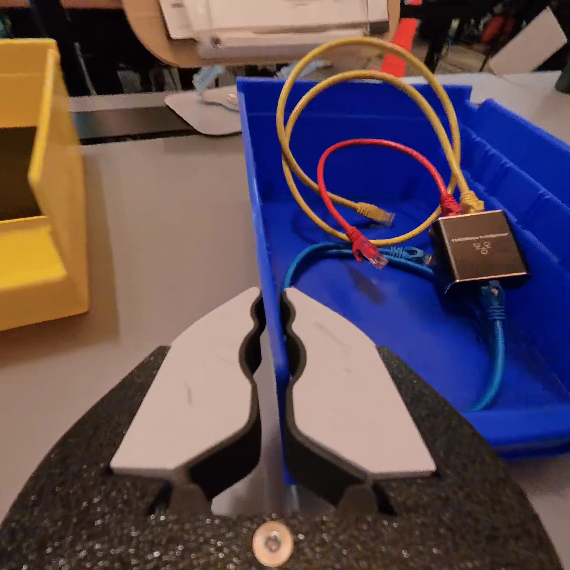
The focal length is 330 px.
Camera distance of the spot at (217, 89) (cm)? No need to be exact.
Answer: 57 cm
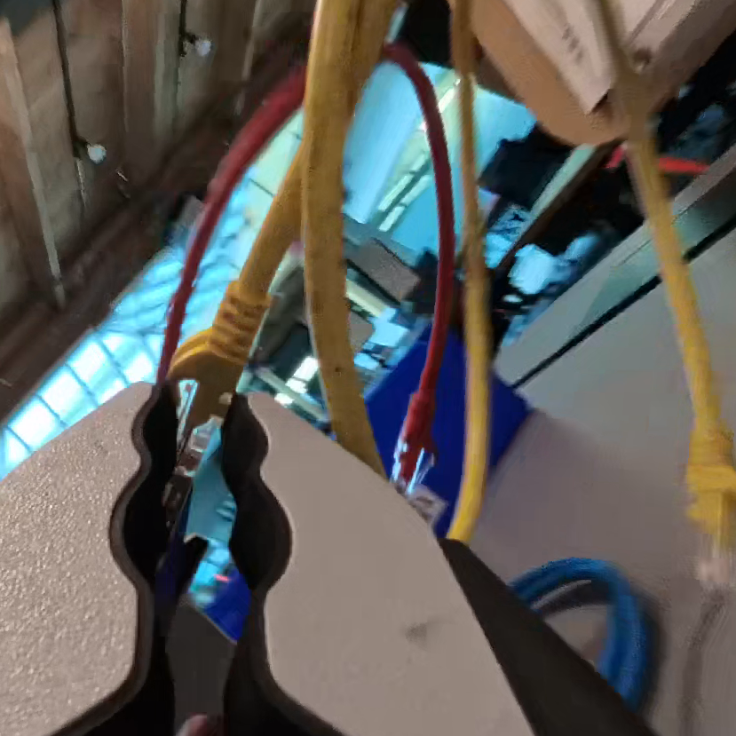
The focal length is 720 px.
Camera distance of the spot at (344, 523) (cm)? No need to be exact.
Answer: 10 cm
